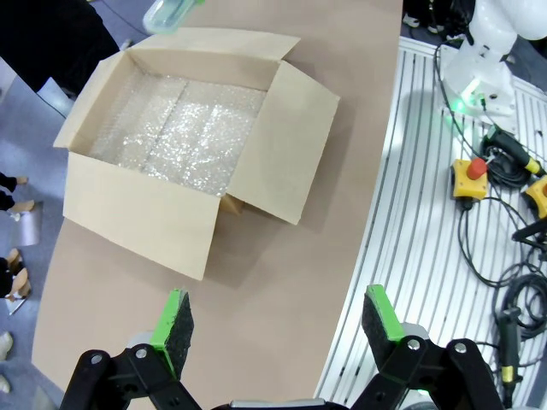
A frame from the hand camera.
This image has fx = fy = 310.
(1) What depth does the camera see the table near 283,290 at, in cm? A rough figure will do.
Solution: 48 cm
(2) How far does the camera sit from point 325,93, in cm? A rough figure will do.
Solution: 50 cm
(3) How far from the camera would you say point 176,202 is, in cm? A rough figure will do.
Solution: 44 cm
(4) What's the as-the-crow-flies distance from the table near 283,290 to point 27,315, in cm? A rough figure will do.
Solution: 201 cm
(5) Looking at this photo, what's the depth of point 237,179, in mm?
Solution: 422 mm
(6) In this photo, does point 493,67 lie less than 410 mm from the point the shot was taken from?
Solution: no
